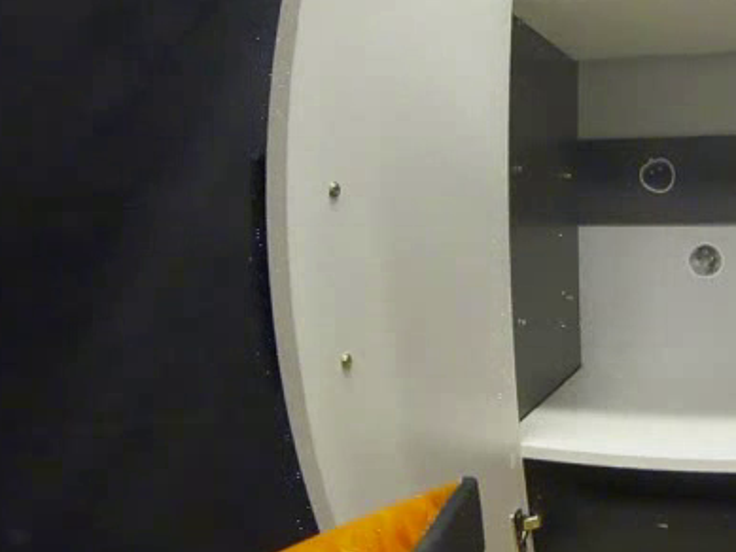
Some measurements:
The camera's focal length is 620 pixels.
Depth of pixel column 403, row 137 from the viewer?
0.367 m or so.
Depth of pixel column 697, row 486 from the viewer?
0.660 m or so.
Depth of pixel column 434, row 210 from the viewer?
0.400 m or so.
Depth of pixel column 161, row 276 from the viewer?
0.907 m or so.
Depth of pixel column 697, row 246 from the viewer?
0.624 m or so.
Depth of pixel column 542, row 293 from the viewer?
0.601 m or so.
